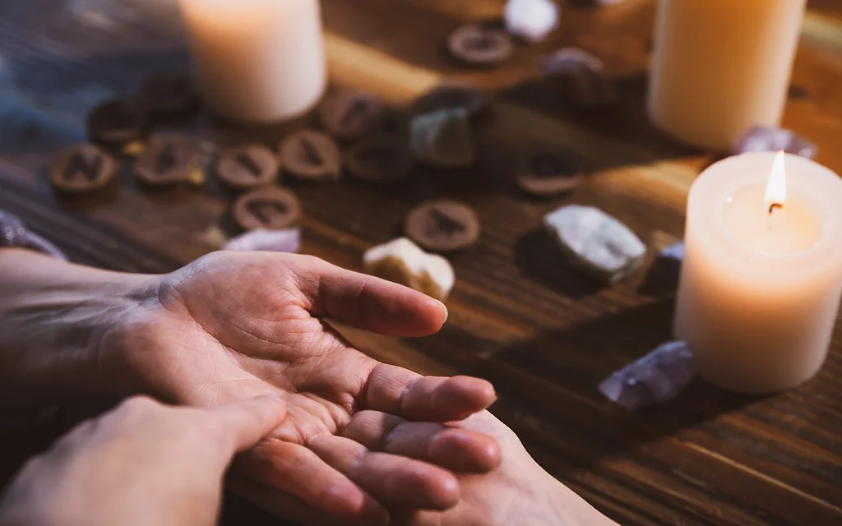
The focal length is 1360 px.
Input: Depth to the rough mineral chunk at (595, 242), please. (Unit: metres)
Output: 0.679 metres
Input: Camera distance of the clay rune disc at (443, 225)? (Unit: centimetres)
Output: 70.5 centimetres
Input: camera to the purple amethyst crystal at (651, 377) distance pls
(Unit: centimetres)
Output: 62.3 centimetres
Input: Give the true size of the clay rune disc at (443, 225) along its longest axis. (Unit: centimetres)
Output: 3.9 centimetres
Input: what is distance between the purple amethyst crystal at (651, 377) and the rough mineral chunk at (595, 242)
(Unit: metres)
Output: 0.086 metres
